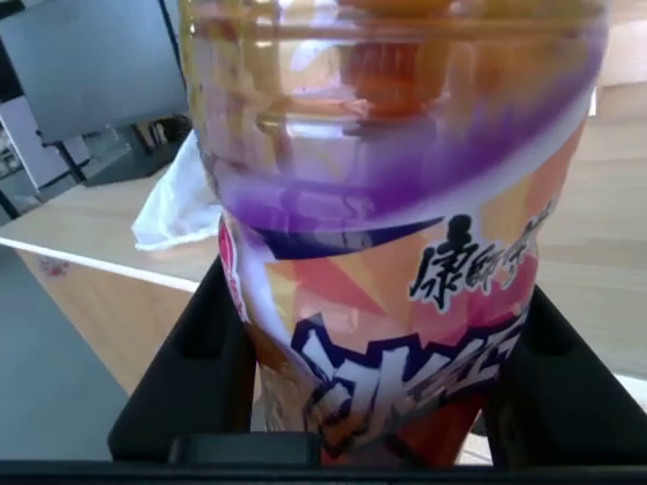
Given the surface at (138, 132) and the surface at (561, 275), the farther one from the lens is the surface at (138, 132).
The camera is separated from the surface at (107, 253) by 66 centimetres.
The surface at (185, 357) has a depth from the camera of 8 centimetres.
For the surface at (158, 24) versus the surface at (624, 324), the deeper object is the surface at (158, 24).
